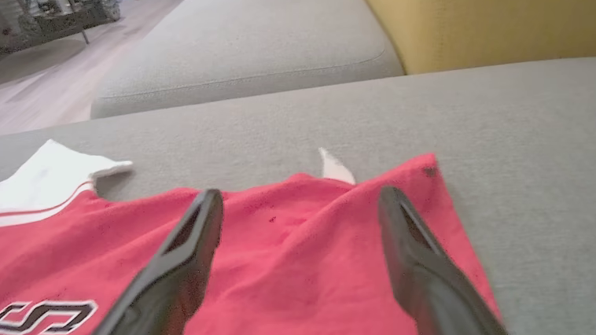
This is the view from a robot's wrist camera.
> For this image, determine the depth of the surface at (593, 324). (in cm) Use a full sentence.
The camera sees the surface at (593, 324) at a depth of 18.3 centimeters.
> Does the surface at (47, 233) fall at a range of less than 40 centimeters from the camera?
Yes.
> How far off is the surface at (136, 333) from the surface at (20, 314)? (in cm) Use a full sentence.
The surface at (136, 333) lies at a distance from the surface at (20, 314) of about 22.4 centimeters.
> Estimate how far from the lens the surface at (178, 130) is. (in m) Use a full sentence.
The depth of the surface at (178, 130) is 0.400 meters.
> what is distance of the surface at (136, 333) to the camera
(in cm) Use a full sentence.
The surface at (136, 333) has a depth from the camera of 6.7 centimeters.
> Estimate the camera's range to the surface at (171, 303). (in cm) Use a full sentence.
The surface at (171, 303) is at a depth of 7.5 centimeters.
